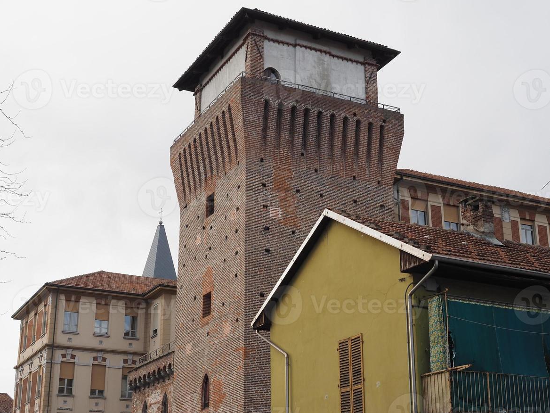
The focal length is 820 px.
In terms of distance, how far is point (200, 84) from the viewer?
3789cm

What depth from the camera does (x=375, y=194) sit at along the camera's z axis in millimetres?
34246

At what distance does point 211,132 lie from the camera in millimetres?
34184

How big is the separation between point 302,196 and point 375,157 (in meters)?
4.15

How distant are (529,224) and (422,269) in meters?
25.9

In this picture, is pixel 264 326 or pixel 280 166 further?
pixel 280 166

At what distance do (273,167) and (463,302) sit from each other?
16.4 m

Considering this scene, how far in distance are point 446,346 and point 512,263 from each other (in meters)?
2.96

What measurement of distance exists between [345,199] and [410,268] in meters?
16.4

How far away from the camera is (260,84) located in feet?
105

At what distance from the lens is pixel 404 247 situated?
1700cm

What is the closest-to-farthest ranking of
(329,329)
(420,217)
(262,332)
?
(329,329) → (262,332) → (420,217)

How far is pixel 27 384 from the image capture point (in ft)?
165

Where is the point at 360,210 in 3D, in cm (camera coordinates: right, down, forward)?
(351, 14, 3352)

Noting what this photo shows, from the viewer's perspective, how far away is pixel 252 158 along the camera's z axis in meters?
31.7

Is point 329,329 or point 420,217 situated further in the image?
point 420,217

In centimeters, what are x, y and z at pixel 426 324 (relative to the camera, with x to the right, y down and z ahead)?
(314, 244, 1690)

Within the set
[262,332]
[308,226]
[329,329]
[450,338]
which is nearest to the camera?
[450,338]

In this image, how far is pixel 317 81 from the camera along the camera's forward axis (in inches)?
1337

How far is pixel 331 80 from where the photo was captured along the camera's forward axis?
3438 centimetres

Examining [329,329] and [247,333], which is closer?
[329,329]

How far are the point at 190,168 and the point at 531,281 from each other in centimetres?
2116

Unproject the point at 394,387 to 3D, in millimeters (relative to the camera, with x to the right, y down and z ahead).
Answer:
(2515, 3799, 17078)
